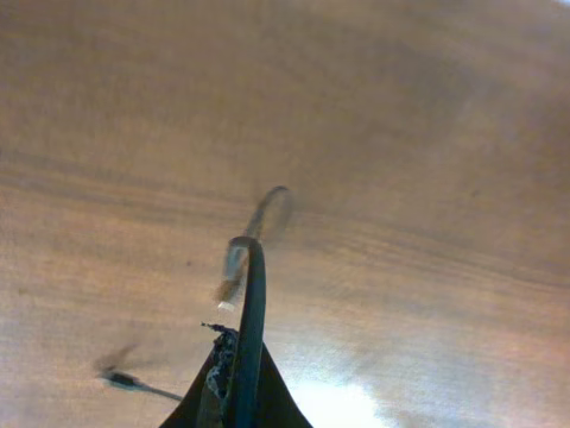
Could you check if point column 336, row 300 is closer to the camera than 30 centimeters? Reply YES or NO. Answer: NO
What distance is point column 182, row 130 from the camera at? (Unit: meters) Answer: It's roughly 0.398 meters from the lens.
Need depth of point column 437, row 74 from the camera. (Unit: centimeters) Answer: Its depth is about 51.2 centimeters.
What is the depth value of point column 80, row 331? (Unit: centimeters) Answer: Roughly 35.9 centimeters.
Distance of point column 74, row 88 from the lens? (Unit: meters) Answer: About 0.362 meters.
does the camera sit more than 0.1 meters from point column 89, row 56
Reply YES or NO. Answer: YES
